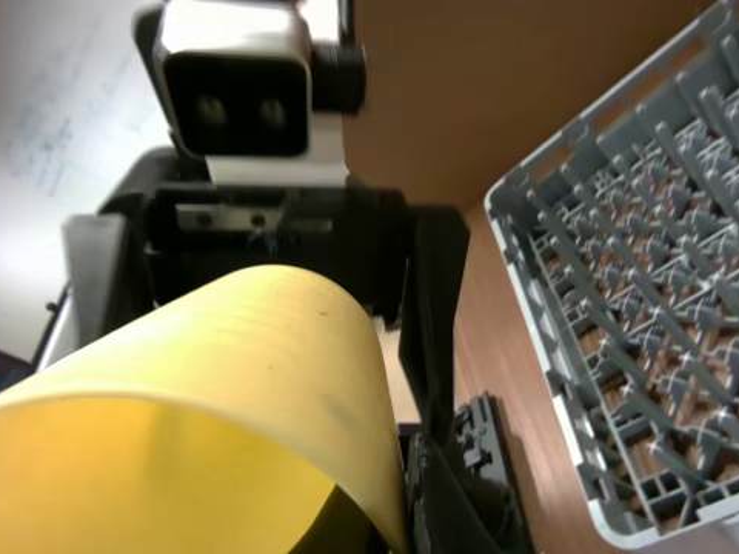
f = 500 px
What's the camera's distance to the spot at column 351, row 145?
86.1 cm
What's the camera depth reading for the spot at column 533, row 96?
79.8 cm
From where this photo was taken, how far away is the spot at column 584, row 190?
64.9 cm
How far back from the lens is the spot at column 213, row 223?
19.9 cm
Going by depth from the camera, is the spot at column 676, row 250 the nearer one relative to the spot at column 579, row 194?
Yep
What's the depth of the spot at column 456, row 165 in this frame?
87.2 cm
